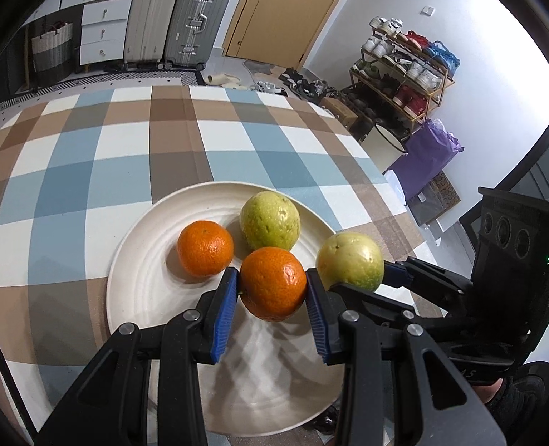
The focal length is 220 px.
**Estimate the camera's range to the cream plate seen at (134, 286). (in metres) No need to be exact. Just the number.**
0.14

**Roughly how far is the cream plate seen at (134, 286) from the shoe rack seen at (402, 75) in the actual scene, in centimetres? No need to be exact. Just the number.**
181

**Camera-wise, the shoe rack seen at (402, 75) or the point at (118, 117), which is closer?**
point at (118, 117)

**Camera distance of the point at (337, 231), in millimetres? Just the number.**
281

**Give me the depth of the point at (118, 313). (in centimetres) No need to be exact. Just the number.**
12

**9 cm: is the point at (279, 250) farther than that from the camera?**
yes

